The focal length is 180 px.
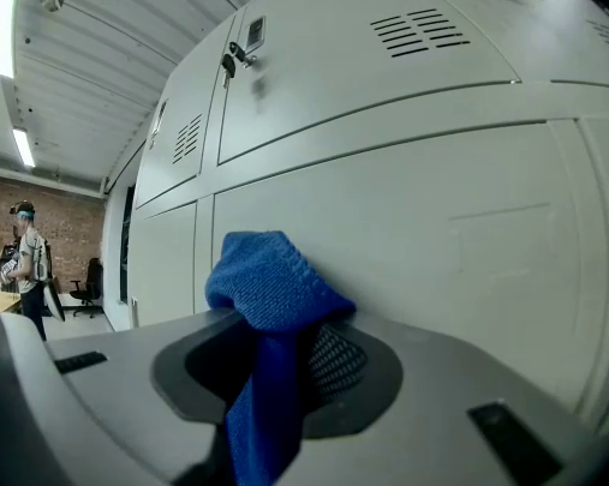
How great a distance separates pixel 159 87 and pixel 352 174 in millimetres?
2275

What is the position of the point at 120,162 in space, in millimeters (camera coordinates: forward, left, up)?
(1916, 3036, 1260)

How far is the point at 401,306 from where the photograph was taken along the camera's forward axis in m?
0.091

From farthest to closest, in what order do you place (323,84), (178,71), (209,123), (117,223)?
(117,223), (178,71), (209,123), (323,84)

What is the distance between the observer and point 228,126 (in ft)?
0.511

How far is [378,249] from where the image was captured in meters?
0.097

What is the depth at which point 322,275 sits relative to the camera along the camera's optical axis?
110 millimetres

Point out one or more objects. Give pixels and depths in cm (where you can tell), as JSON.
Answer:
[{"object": "door", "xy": [431, 227], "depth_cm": 8.6}, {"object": "blue cloth", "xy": [270, 331], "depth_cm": 8.1}, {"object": "person", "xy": [22, 252]}]

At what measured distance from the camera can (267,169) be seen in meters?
0.130

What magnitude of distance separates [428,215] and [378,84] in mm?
93

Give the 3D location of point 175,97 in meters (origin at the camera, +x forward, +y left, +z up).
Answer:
(0.247, 0.262, 0.300)

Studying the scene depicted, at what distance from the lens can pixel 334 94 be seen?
0.353ft

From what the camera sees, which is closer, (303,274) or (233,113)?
(303,274)

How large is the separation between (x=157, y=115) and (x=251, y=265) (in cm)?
49.4

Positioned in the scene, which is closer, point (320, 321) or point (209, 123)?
point (320, 321)

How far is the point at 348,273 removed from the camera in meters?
0.104

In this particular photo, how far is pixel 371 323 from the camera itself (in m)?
0.082
